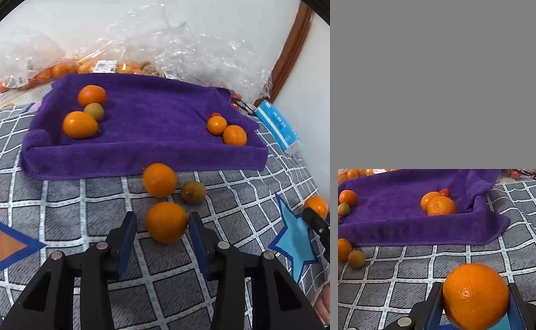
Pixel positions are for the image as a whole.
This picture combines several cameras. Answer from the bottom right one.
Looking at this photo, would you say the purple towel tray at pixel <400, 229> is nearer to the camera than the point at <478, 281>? no
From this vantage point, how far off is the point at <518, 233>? About 215 mm.
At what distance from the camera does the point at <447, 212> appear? Its depth is about 242 mm.
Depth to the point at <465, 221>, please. Approximately 216 mm.
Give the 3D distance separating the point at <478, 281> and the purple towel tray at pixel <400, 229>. They're about 159 mm apart.
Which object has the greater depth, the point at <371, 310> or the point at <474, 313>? The more distant is the point at <371, 310>.
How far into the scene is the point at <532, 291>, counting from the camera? Its depth is about 160 mm.
